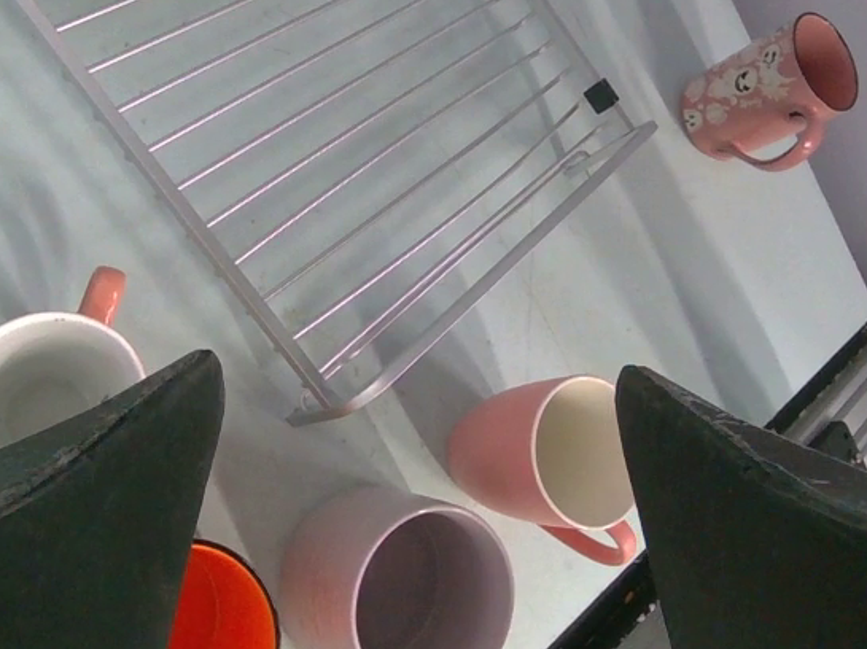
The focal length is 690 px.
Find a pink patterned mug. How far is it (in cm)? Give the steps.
Location: (769, 96)
Endpoints: (743, 49), (808, 157)
Size in the image = √((808 − 743)² + (157 − 49)²) = 126 px
True size ≈ 10.9 cm
Distance from the camera = focal length × true size / size in the image = 690 × 10.9 / 126 = 59.7 cm
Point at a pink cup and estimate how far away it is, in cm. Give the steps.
Location: (393, 575)
Endpoints: (280, 582), (513, 582)
Size in the image = 513 − 280 = 233 px
True size ≈ 12.2 cm
Distance from the camera = focal length × true size / size in the image = 690 × 12.2 / 233 = 36.1 cm
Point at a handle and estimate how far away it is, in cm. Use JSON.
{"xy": [104, 291], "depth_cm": 29.3}
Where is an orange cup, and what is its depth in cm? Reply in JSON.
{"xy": [225, 629], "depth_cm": 30.3}
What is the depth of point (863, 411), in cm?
67.5
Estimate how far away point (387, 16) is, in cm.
48.7
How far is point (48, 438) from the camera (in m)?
0.098
